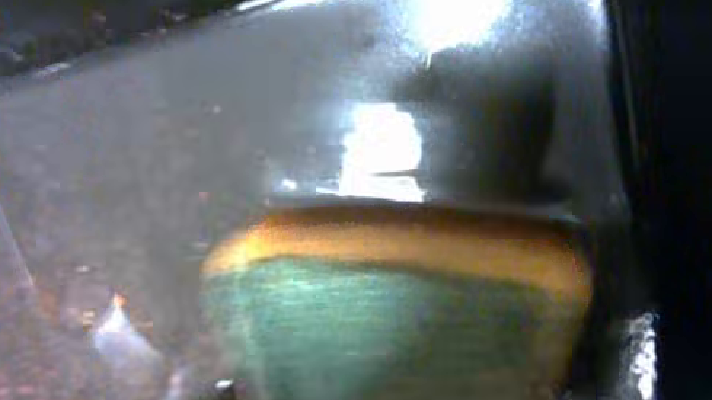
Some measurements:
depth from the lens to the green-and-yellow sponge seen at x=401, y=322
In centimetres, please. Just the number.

6.8

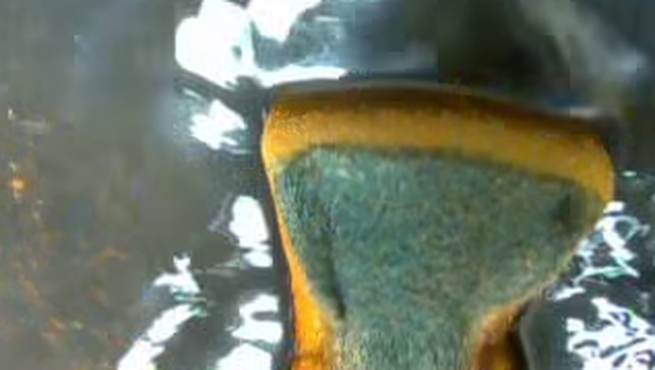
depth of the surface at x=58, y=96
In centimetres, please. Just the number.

12.9

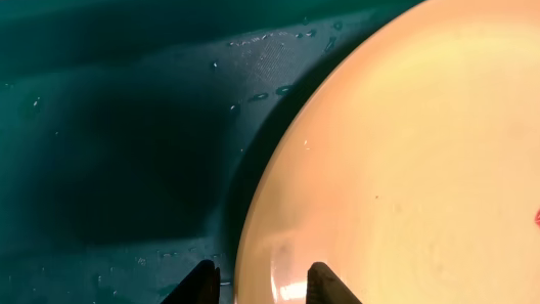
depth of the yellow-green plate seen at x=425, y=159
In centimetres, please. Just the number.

11.4

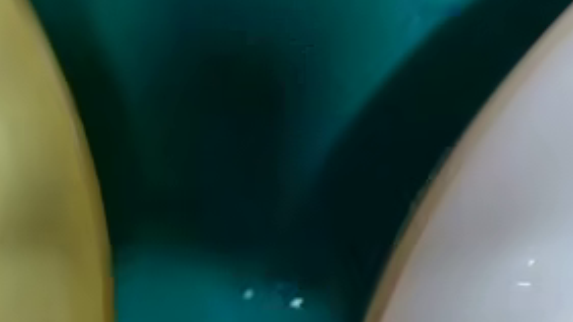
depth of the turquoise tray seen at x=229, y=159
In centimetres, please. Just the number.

11.3

